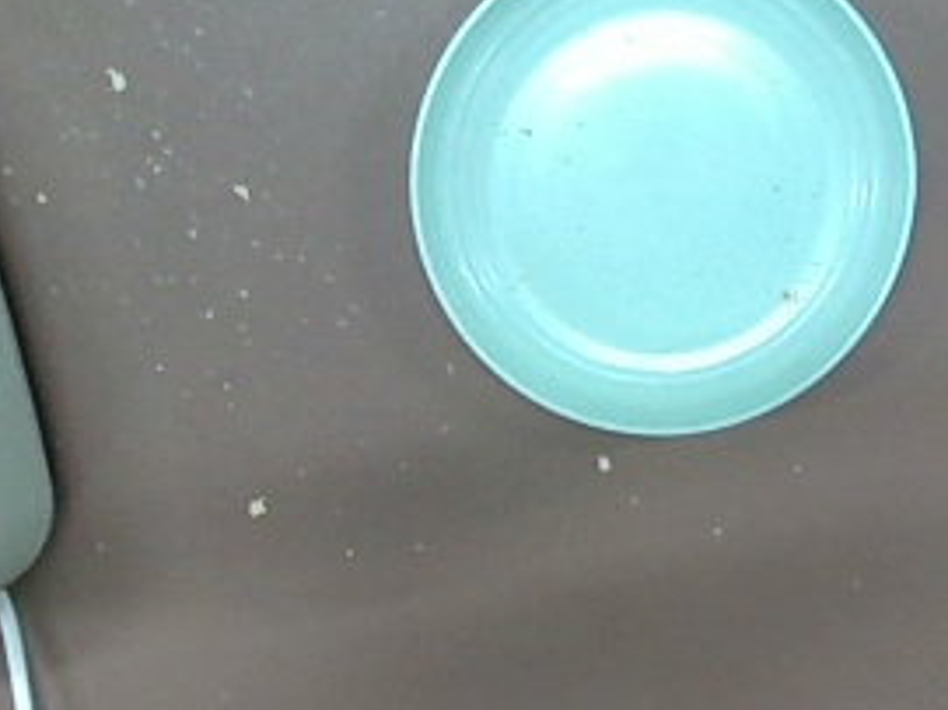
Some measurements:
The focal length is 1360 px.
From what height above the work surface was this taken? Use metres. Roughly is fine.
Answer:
0.56m
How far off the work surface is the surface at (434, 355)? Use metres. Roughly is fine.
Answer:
0.00m
